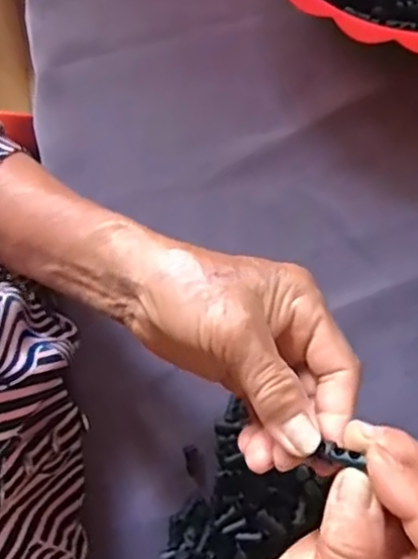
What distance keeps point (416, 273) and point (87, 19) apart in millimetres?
282

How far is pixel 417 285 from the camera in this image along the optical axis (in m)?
0.409

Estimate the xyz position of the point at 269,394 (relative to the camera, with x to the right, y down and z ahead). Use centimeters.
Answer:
(2.4, 4.4, 26.5)

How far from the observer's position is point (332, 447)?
0.267m

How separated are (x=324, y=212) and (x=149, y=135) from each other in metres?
0.128

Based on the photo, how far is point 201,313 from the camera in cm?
27.1

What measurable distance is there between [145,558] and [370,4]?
0.365 meters

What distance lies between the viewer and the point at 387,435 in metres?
0.264

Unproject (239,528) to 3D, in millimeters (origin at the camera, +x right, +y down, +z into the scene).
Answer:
(18, 141, 404)

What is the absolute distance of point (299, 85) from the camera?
16.01 inches

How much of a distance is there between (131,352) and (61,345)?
0.055 m

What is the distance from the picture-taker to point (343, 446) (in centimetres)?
26.4

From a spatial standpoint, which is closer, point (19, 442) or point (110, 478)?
point (19, 442)

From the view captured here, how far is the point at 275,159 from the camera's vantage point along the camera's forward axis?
410mm

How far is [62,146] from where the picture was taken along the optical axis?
39.8 cm

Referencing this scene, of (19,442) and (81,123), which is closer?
(19,442)

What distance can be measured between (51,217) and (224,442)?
185 millimetres

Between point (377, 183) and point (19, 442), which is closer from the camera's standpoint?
point (19, 442)

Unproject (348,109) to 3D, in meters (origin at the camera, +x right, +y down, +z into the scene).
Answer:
(0.095, -0.116, 0.407)

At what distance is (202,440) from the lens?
1.358 ft
